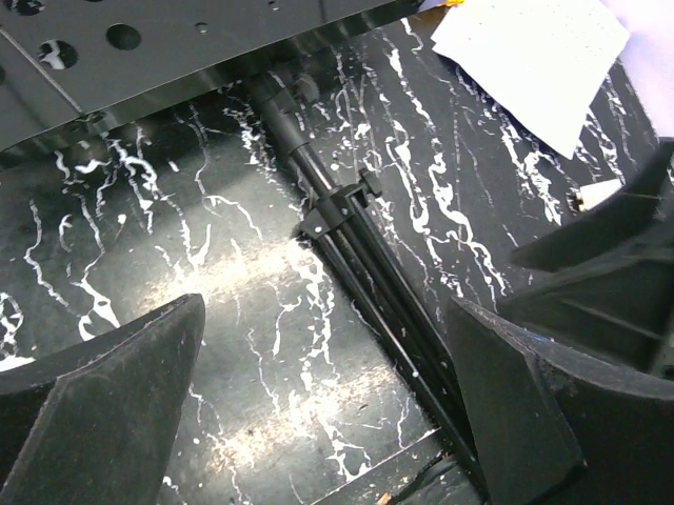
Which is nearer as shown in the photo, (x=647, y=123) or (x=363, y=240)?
(x=363, y=240)

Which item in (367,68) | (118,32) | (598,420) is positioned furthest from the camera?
(367,68)

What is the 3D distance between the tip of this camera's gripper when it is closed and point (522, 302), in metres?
0.139

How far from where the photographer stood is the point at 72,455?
74 millimetres

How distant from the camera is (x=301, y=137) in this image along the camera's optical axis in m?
0.346

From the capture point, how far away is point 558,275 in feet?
0.720

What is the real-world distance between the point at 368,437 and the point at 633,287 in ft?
0.749

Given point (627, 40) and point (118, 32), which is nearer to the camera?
point (118, 32)

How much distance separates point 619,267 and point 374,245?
7.01 inches

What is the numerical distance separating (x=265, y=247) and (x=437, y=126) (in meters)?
0.237

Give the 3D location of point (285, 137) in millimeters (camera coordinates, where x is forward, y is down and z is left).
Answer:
(344, -99, 36)

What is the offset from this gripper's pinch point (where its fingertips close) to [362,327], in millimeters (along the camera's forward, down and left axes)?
(212, 45, -31)

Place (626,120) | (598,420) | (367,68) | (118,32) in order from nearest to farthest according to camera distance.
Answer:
(598,420) → (118,32) → (367,68) → (626,120)

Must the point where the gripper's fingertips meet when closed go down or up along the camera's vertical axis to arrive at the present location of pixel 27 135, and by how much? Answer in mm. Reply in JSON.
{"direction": "up", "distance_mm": 85}

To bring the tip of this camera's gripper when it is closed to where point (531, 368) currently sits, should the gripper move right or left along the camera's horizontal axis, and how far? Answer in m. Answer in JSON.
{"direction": "right", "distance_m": 0.045}

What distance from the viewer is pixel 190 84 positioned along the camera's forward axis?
28.3 centimetres

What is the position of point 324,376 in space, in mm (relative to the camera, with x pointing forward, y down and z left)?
(341, 99, 4)

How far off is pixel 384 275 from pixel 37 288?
0.260m

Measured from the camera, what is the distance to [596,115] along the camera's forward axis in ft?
1.785

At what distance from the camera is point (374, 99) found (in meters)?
0.425

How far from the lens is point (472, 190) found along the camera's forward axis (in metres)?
0.441

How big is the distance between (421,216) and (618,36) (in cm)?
45.7

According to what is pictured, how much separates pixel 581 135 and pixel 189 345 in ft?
1.863

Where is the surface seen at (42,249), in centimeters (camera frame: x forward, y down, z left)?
(29.3, -0.4, 20.6)

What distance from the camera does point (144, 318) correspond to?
0.117 meters

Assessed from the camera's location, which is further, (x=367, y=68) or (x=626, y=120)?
(x=626, y=120)

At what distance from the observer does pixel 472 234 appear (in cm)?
42.6
